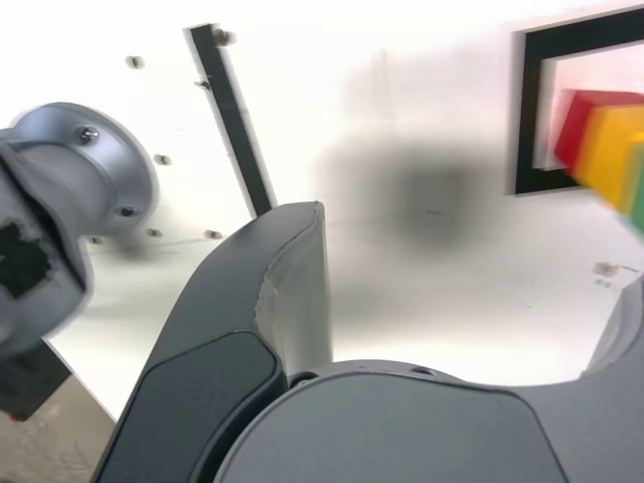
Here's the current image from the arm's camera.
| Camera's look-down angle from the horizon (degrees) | 55 |
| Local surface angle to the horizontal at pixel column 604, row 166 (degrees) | 87 |
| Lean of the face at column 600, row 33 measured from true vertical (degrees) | 90 |
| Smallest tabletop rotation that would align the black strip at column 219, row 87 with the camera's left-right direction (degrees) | 76 |
